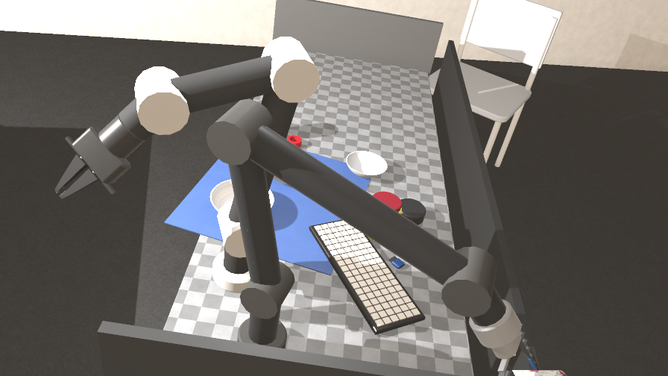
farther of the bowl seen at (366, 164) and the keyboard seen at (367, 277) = bowl
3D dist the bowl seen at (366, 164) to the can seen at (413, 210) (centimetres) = 27
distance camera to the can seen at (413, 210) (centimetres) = 156
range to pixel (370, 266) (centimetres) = 138
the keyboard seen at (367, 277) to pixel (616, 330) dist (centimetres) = 138
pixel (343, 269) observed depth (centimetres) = 136
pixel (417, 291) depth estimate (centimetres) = 136
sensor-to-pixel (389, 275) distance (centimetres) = 136
